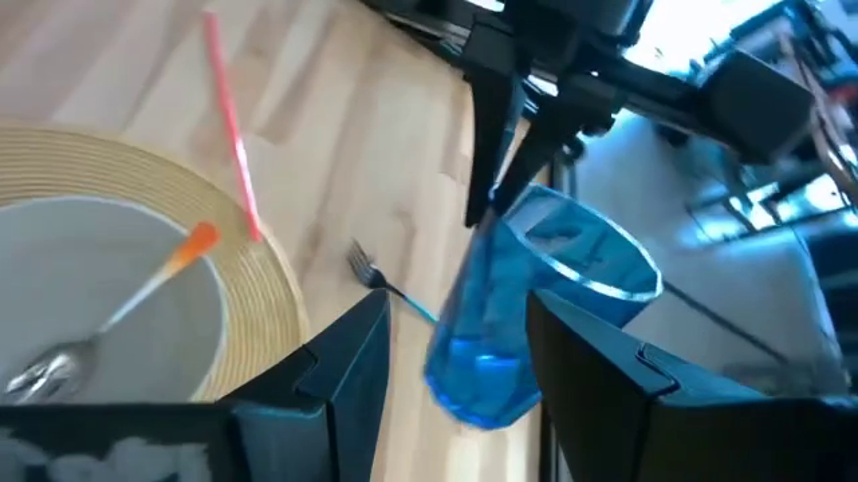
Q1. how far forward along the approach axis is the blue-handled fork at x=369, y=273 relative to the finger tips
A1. 33.5 centimeters

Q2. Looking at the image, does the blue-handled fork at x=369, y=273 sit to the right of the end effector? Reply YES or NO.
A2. NO

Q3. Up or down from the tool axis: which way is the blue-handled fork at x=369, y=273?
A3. down

